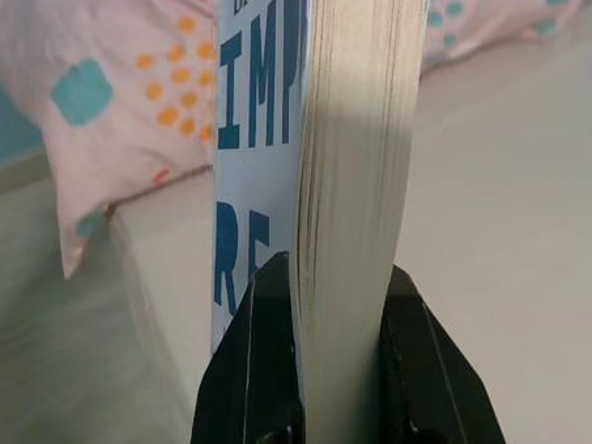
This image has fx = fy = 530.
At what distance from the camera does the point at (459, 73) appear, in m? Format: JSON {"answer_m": 0.535}
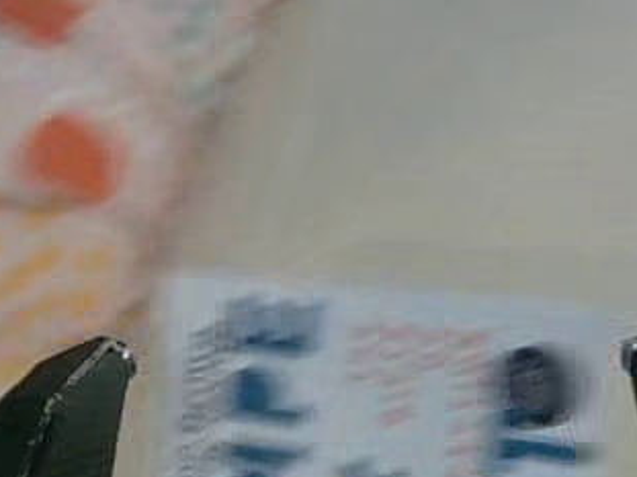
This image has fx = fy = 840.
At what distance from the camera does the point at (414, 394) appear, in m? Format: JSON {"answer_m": 0.352}
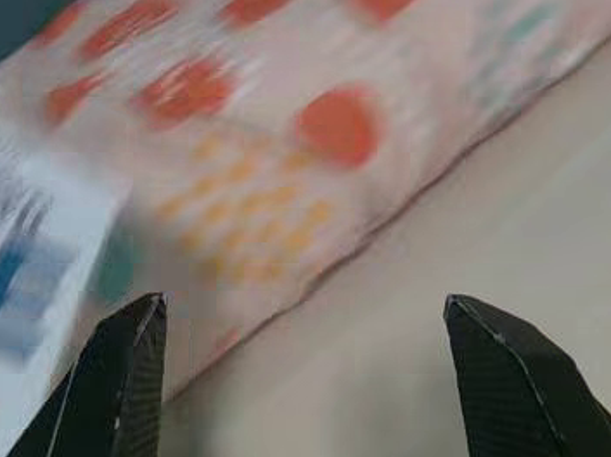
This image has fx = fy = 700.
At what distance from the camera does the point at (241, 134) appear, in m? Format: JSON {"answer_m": 0.452}
